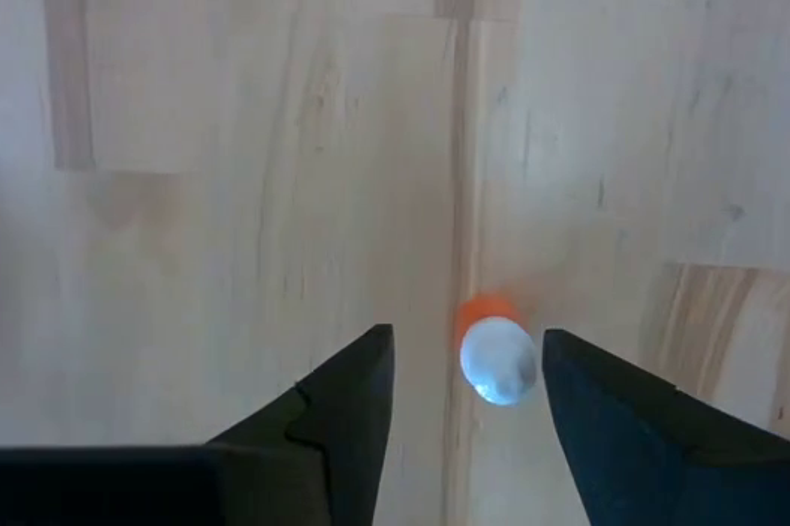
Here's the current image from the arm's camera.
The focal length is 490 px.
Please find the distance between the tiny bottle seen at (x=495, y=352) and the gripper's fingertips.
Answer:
Around 6 mm
